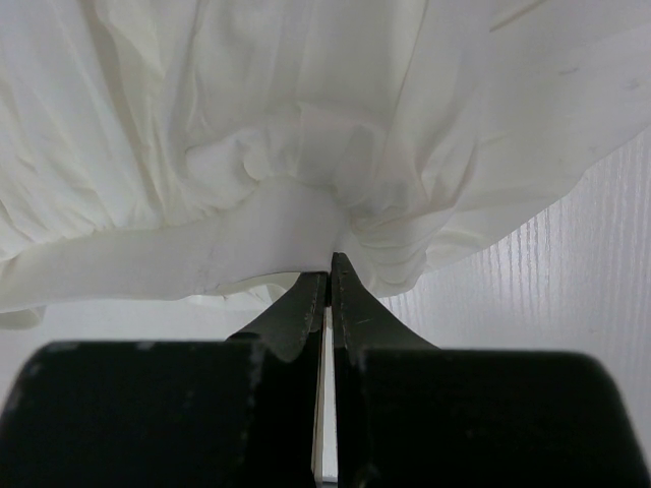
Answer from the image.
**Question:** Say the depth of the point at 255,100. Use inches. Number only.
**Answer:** 6.8

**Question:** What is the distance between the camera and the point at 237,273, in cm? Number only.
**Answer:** 17.4

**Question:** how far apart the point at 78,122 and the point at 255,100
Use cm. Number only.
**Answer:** 8.1

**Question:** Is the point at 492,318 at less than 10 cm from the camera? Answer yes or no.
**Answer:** No

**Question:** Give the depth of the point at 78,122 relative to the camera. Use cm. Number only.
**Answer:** 17.7

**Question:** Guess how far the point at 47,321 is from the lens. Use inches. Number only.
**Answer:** 12.1

